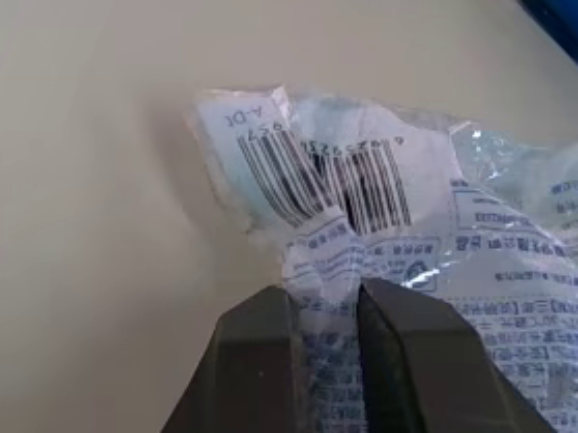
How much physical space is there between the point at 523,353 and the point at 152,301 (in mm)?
51

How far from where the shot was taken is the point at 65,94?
118 mm

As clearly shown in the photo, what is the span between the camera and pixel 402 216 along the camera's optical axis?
4.47 inches

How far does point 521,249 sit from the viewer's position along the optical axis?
4.60 inches

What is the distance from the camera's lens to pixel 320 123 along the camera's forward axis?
0.381 ft

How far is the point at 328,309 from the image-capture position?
0.10m

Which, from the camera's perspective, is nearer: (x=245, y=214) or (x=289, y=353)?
(x=289, y=353)

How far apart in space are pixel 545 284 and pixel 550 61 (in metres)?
0.12

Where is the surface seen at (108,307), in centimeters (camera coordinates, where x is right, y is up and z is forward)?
(-2.4, -1.2, 10.9)

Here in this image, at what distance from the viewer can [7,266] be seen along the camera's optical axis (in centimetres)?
10.3

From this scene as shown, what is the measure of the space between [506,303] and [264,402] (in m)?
0.05

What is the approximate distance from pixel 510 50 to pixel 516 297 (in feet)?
0.36

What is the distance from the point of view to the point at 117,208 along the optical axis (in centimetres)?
11.7

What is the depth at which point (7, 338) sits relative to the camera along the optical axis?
0.324ft

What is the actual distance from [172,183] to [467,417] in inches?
2.69

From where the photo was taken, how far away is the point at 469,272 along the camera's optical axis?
0.372 feet

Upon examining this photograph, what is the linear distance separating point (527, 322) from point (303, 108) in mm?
43

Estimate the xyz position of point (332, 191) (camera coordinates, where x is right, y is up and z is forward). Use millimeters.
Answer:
(6, 3, 112)

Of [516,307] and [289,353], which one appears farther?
[516,307]

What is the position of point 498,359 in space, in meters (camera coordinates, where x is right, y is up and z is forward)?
(0.028, -0.019, 0.110)
